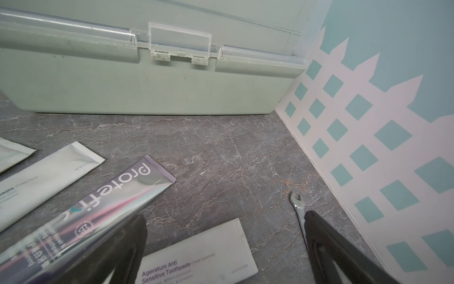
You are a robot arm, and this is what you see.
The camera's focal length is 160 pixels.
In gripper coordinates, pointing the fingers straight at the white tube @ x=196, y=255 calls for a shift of 1.0 inches to the left and 2.5 inches down.
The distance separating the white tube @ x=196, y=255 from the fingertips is 2.8 inches.
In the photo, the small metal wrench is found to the right of the gripper.
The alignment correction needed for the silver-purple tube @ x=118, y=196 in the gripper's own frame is 4.2 inches to the left and 1.3 inches down.
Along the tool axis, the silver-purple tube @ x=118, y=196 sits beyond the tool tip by 2.2 inches.
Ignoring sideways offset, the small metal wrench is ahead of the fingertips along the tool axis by 4.3 inches.
